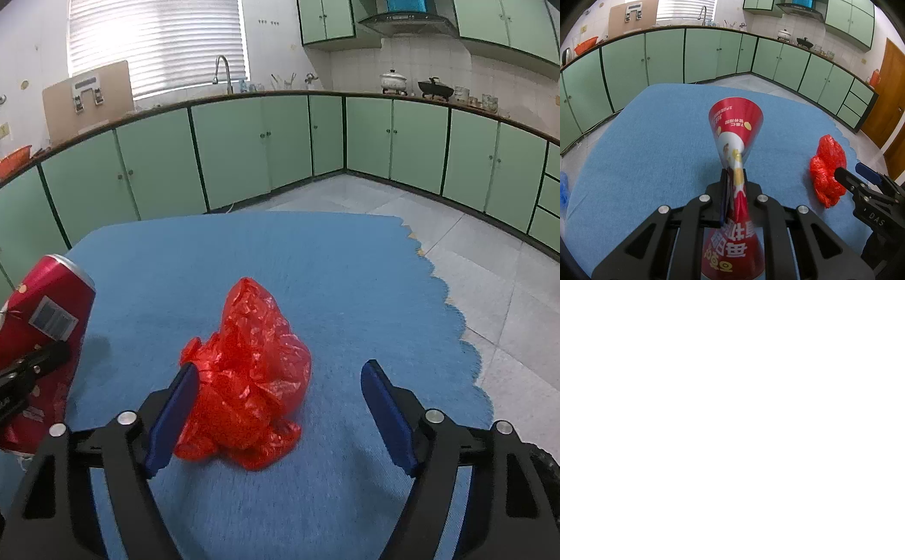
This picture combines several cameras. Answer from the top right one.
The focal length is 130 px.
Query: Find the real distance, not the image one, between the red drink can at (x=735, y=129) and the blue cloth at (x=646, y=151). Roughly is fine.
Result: Approximately 15 cm.
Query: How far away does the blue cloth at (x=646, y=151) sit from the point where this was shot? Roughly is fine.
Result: Roughly 17 cm from the viewpoint.
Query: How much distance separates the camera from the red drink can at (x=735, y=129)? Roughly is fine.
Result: About 11 cm from the camera.
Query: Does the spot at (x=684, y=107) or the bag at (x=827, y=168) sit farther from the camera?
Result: It would be the spot at (x=684, y=107).
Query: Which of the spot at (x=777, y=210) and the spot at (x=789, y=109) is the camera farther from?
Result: That's the spot at (x=789, y=109).
